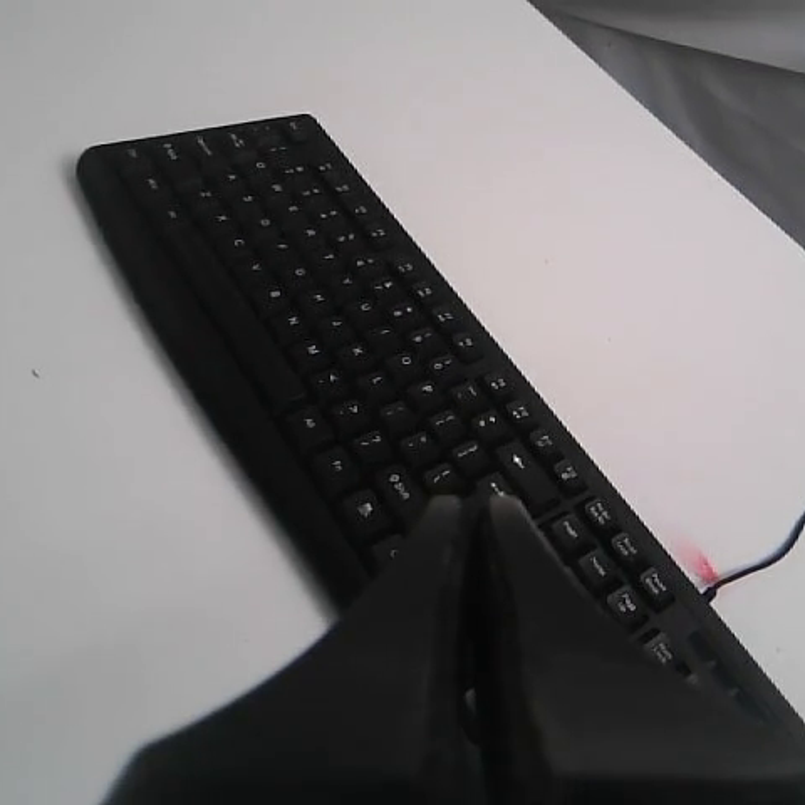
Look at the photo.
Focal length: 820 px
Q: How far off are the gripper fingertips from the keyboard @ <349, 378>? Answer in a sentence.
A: From the end effector fingertips to the keyboard @ <349, 378> it is 10.8 in.
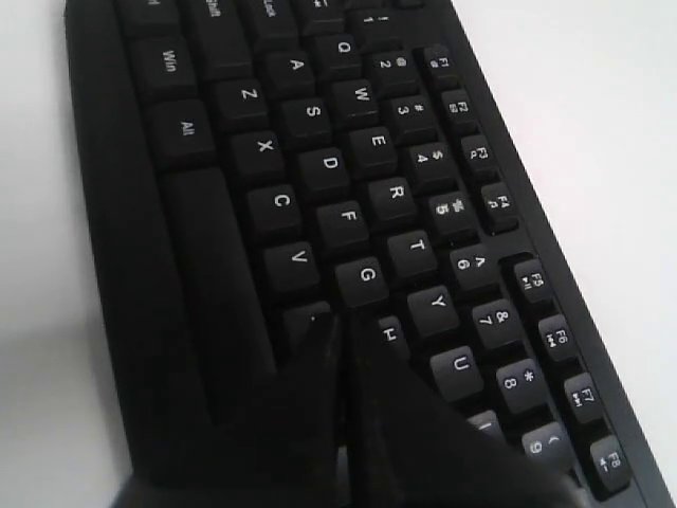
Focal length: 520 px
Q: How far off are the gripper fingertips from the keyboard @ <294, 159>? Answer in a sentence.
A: From the end effector fingertips to the keyboard @ <294, 159> it is 2.9 in.
